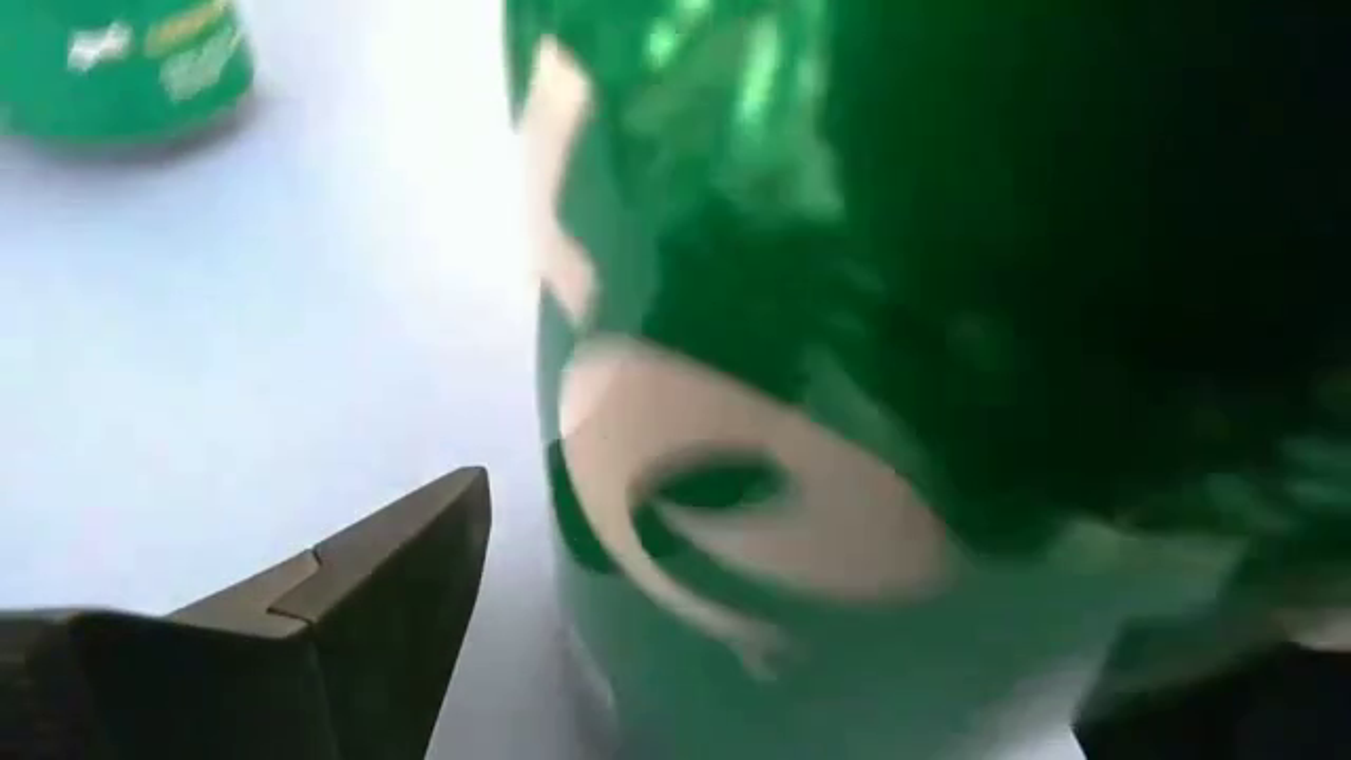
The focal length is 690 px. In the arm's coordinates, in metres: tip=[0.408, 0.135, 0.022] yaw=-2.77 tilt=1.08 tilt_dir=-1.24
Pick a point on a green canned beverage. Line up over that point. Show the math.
Green canned beverage: at (123, 70)
Where the gripper would land: (729, 558)
Gap right in the picture ≈ -0.143 m
Gap up in the picture ≈ 0.101 m
Picture right, in the arm's axes = (cos(yaw), sin(yaw)) = (cos(-2.77), sin(-2.77)) = (-0.932, -0.363)
Picture up, in the arm's axes = (-sin(yaw), cos(yaw)) = (0.363, -0.932)
Move = gap right × picture right + gap up × picture up = -0.143 × (-0.932, -0.363) + 0.101 × (0.363, -0.932) = (0.170, -0.042) m
Target = tip + move = (0.408, 0.135) + (0.170, -0.042) = (0.578, 0.093) m
Length of the move = √(0.170² + (-0.042)²) = 0.175 m
Already lined up (within 0.02 m)? 0.175 ≥ 0.02, so no
